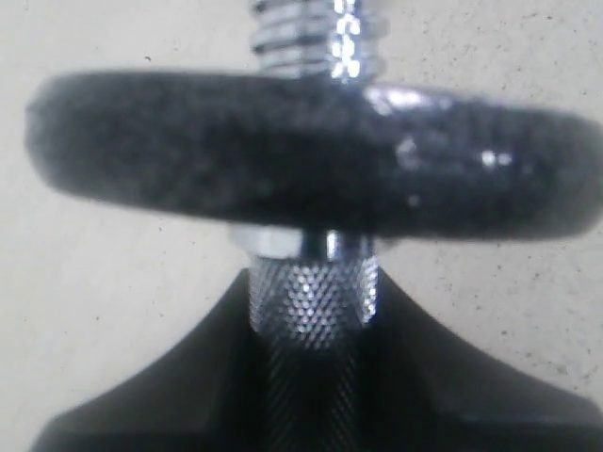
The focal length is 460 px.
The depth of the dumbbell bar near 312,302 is 0.09 m.
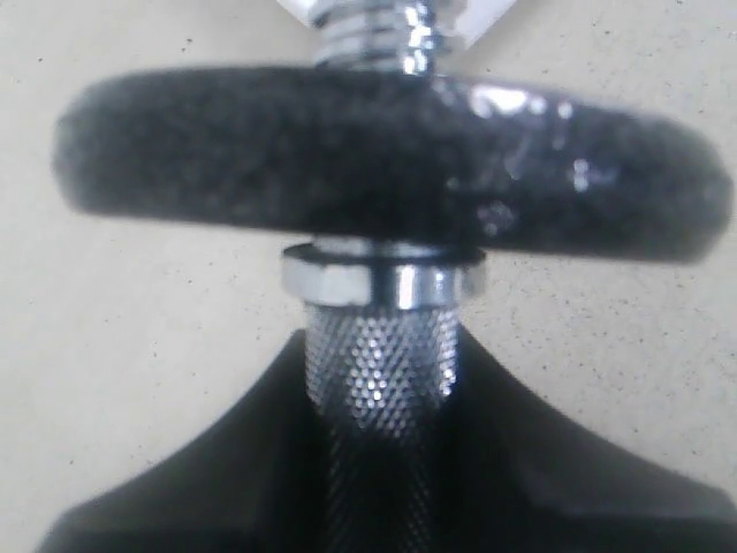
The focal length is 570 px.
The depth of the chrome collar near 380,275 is 0.09 m.
